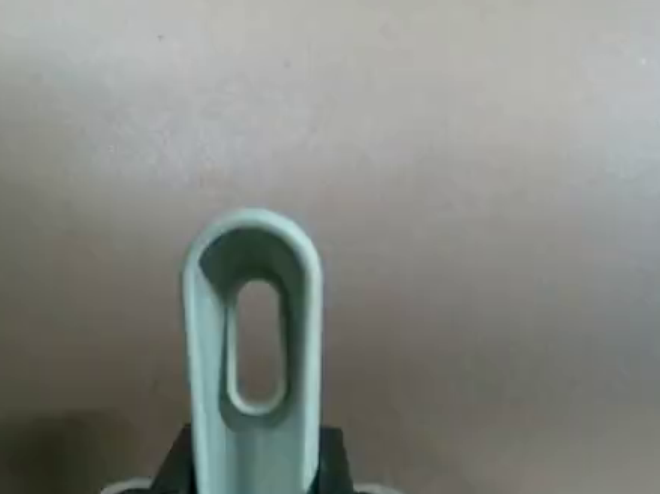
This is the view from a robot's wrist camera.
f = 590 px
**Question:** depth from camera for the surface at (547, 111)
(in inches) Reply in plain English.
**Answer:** The surface at (547, 111) appears at a camera distance of 10.0 in.

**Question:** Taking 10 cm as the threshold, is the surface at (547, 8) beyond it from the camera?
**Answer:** yes

